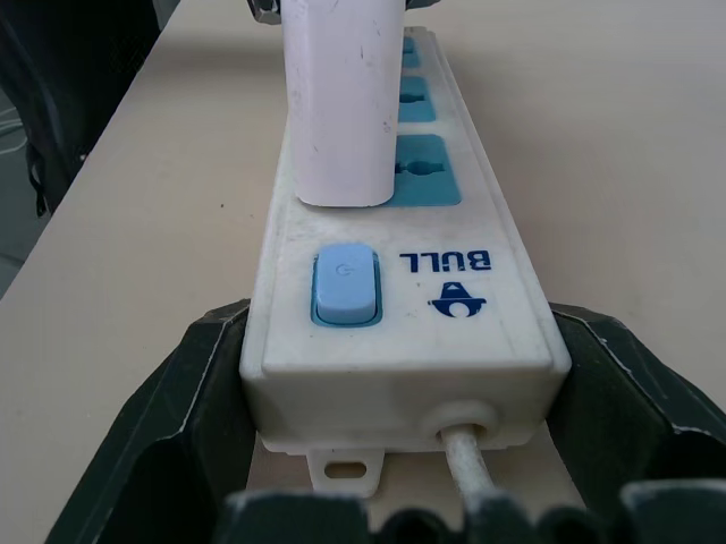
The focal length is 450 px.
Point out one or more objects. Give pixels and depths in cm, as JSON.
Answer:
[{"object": "charger", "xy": [345, 102], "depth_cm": 8.5}, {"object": "blue socket", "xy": [425, 185], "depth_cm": 10.5}]

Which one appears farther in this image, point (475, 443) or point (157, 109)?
point (157, 109)

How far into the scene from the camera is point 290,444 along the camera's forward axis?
0.084 meters

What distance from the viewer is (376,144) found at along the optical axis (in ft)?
0.300

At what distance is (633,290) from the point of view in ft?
0.436

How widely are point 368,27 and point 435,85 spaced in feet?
0.260

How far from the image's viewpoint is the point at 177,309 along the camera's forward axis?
126mm

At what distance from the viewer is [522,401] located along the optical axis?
0.255 ft

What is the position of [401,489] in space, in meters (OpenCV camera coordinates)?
(0.010, 0.048, 0.097)

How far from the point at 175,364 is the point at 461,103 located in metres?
0.115

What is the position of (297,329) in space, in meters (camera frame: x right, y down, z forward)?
(-0.010, 0.010, 0.077)

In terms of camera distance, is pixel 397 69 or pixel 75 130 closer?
pixel 397 69

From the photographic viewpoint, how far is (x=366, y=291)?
7.9 cm

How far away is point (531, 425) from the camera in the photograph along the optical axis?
8.2 cm

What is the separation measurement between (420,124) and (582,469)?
3.78 inches

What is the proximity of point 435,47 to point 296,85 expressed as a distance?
118mm

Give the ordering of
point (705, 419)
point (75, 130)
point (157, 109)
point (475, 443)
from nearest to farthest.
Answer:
point (705, 419) < point (475, 443) < point (157, 109) < point (75, 130)

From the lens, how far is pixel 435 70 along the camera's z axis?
0.160 meters
